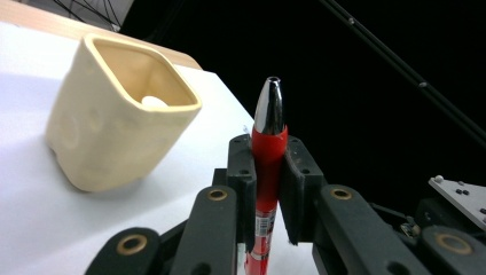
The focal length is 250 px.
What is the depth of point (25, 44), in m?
0.291
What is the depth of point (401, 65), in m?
0.975
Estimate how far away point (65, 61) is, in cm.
31.4
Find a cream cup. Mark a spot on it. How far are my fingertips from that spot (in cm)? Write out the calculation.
Where the fingertips would meet: pixel (264, 154), depth: about 11.4 cm
Cream cup: pixel (117, 115), depth: about 16.9 cm
Forward = object depth - fingertip depth = 16.9 - 11.4 = 5.5 cm
Right of the fingertips: about -9.5 cm
Down from the fingertips: about -2.3 cm
Straight-line distance = sqrt(forward^2 + right^2 + down^2) = sqrt(5.5^2 + (-9.5)^2 + (-2.3)^2) = 11.2 cm
